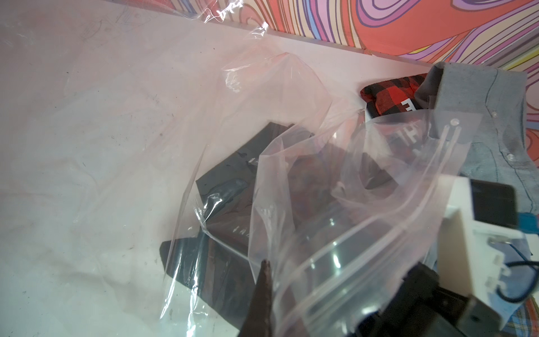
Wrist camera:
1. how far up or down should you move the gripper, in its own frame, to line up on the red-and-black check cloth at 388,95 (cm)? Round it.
up: 3
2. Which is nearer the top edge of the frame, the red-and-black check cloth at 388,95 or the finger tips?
the red-and-black check cloth at 388,95
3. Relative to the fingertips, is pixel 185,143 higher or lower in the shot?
higher
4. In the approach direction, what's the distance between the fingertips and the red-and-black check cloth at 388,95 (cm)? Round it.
35
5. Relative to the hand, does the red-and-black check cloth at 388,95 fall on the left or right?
right
